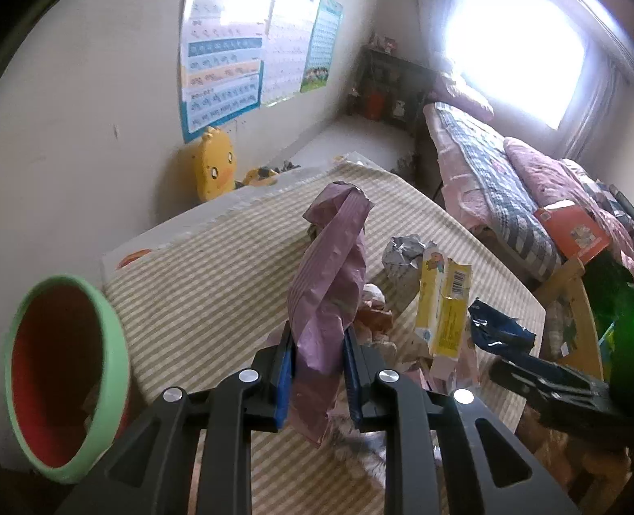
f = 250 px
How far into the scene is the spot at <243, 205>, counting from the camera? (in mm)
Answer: It's 344 millimetres away.
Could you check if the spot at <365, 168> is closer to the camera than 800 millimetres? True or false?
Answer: true
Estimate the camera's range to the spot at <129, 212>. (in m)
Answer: It's about 0.457 metres away.
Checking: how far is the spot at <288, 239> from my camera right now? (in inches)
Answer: Looks like 12.4 inches.
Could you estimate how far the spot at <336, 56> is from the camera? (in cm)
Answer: That's 119.9 centimetres.
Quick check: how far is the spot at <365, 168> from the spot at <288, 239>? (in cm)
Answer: Somewhere around 23.8 centimetres.
